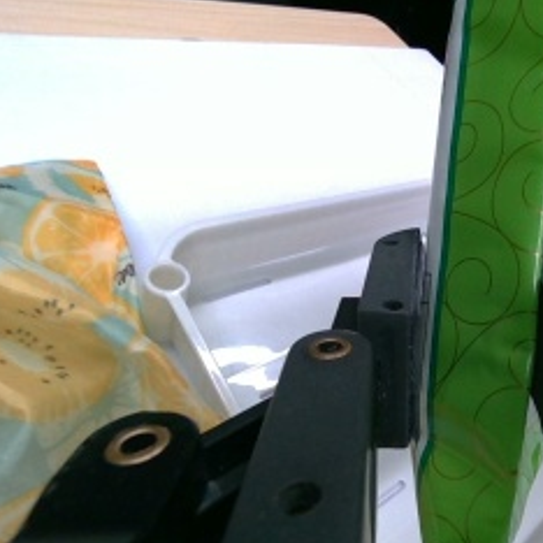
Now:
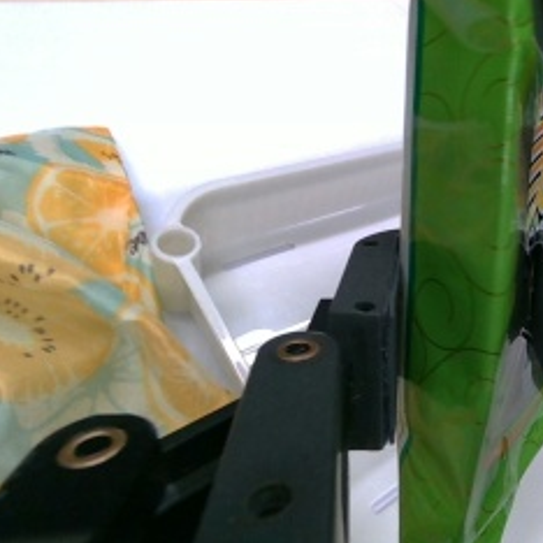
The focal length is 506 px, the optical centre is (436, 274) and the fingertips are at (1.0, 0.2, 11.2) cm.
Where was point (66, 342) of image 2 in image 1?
[76, 369]
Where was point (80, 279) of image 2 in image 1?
[96, 314]
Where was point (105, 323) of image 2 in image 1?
[109, 353]
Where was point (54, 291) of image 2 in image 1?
[69, 323]
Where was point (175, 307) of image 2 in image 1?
[159, 336]
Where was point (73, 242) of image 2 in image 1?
[64, 272]
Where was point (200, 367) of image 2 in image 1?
[194, 395]
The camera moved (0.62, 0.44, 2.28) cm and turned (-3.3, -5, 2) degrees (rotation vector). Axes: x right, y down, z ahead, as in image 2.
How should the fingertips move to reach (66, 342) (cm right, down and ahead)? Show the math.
Match in image 1: (76, 369)
Lens distortion: small
Without the rotation = (76, 369) rotated by (3.3, 5, -2) degrees = (144, 346)
Parallax in x = 144 − 66 = 78 px
Pixels from centre = 144 − 436 = -292 px
Depth = (focal length × move right − pixels from centre × move ahead) / parallax = (506 × 0.62 − (-292) × 2.28) / 78 = (313.72 − (-665.76)) / 78 = 979.48 / 78 = 12.6 cm
Right of the camera = (x − centre x) × depth / focal length = (66 − 436) × 12.6 / 506 = -9.2 cm
Down from the camera = (y − centre y) × depth / focal length = (342 − 274) × 12.6 / 506 = 1.7 cm
From the fingertips = (right, down, depth) − fingertips = (-9.2, 1.7, 12.6) − (1.0, 0.2, 11.2) = (-10.2, 1.5, 1.4) cm
Between the fingers? no
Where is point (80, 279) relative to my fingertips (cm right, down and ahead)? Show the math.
Match in image 1: (96, 314)
Lens distortion: small
Without the rotation = (96, 314) rotated by (3.3, 5, -2) degrees = (159, 294)
Parallax in x = 159 − 80 = 79 px
Pixels from centre = 159 − 436 = -277 px
Depth = (focal length × move right − pixels from centre × move ahead) / parallax = (506 × 0.62 − (-277) × 2.28) / 79 = (313.72 − (-631.56)) / 79 = 945.28 / 79 = 12.0 cm
Right of the camera ≈ -8.6 cm
Down from the camera ≈ 0.1 cm
From the fingertips = (right, down, depth) − fingertips = (-8.6, 0.1, 12.0) − (1.0, 0.2, 11.2) = (-9.6, -0.1, 0.8) cm
Between the fingers? no
